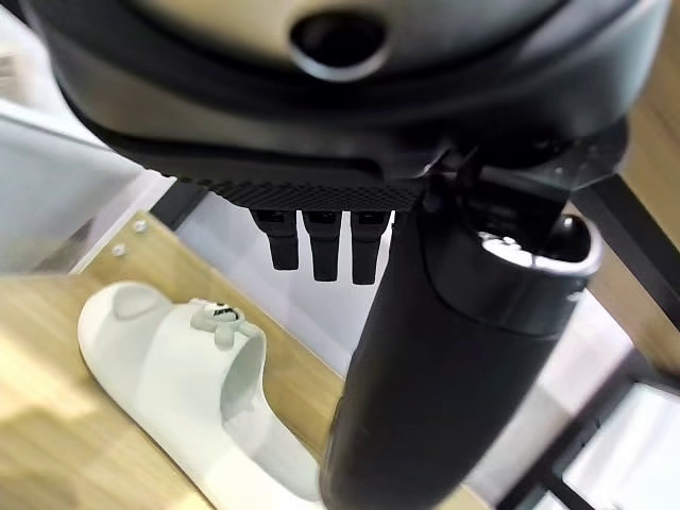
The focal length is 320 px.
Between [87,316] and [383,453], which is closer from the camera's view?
[383,453]

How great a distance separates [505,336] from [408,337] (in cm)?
1.9

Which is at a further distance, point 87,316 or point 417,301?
point 87,316

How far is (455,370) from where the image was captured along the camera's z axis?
0.222 ft

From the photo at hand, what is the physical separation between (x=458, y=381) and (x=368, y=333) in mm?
23

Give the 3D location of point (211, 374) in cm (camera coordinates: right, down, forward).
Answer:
(-10.4, 7.6, 23.4)

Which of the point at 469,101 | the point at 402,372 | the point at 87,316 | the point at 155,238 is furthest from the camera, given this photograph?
the point at 155,238

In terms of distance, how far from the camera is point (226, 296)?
379mm

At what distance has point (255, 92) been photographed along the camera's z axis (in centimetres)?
5.1

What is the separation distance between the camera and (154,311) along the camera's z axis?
0.265 m

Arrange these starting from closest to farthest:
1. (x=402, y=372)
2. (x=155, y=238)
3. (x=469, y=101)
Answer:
(x=469, y=101)
(x=402, y=372)
(x=155, y=238)

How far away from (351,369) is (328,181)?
0.050 metres

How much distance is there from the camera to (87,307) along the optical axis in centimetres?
25.3

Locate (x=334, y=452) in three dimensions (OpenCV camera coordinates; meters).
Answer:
(-0.006, 0.054, 0.095)

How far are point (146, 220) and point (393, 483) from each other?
0.404 metres

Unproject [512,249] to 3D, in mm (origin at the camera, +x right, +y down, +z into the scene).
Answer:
(27, -3, 55)

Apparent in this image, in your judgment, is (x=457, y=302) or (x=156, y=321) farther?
(x=156, y=321)

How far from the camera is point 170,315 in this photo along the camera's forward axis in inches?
10.17

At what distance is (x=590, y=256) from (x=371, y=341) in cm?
4.7

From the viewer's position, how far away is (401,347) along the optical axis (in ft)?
0.229

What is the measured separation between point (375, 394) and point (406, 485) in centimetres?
2.8

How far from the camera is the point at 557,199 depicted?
59 mm

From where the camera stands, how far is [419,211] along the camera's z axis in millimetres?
62
